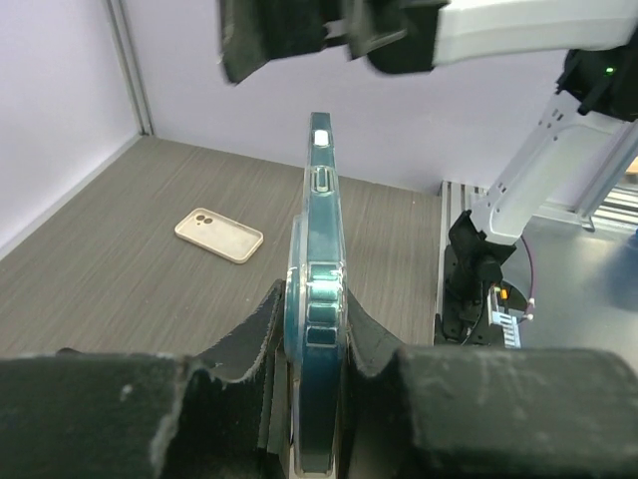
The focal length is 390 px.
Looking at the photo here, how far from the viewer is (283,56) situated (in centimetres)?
25.4

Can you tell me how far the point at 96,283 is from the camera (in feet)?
1.996

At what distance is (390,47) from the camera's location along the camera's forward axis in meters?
0.314

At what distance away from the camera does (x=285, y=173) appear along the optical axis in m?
0.850

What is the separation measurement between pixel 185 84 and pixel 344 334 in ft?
2.936

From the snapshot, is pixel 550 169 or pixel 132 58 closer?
pixel 550 169

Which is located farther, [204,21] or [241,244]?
[204,21]

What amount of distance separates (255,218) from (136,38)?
467 millimetres

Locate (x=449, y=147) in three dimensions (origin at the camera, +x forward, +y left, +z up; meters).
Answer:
(0.794, -0.263, 0.192)

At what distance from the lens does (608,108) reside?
1.273ft

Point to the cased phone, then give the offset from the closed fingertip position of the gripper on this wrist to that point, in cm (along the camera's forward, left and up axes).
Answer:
[317, 249], offset (-5.7, -0.3, 1.6)

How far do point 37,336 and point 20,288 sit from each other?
0.104 metres

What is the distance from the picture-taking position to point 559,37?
344 mm

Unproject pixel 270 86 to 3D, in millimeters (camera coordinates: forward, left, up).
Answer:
(803, 101, 320)

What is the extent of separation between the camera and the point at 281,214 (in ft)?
2.470

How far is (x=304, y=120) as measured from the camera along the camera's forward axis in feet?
2.733

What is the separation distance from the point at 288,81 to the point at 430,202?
1.246 ft
